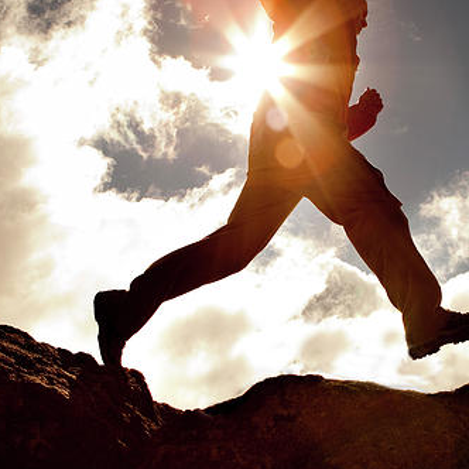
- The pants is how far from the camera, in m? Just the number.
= 2.68
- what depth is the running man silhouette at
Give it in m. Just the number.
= 2.70
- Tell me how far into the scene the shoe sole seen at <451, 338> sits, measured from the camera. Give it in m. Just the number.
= 2.58
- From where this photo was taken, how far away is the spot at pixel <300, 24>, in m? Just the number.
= 2.96
